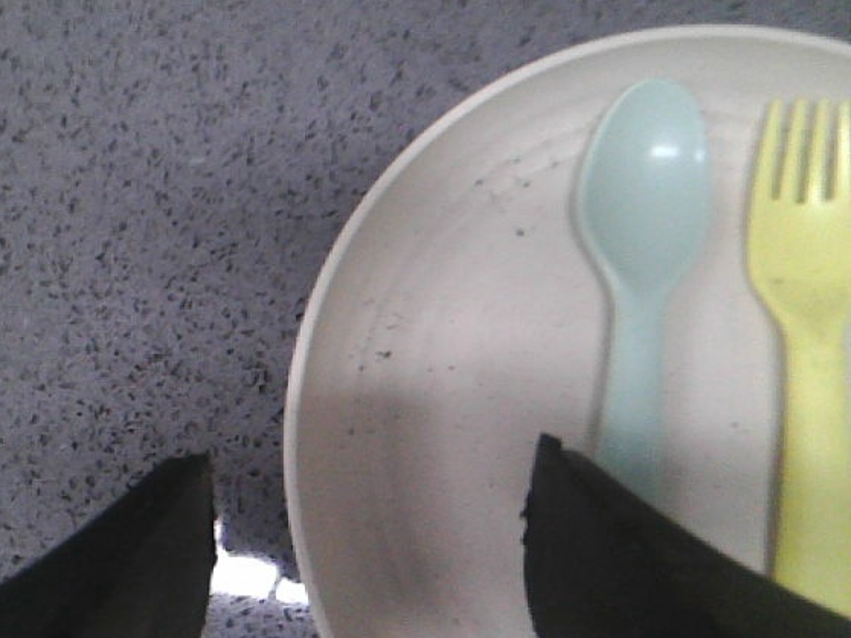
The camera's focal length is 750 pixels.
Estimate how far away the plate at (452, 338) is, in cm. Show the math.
True size ≈ 12.2 cm
Edge pixels: (301, 329), (779, 415)
Size in the image = sqrt((779 - 301)^2 + (415 - 329)^2) = 486 px
Distance from the camera = focal length * true size / size in the image = 750 * 12.2 / 486 = 18.8 cm
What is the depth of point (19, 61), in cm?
21.6
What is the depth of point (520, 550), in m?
0.188
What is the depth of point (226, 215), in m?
0.205
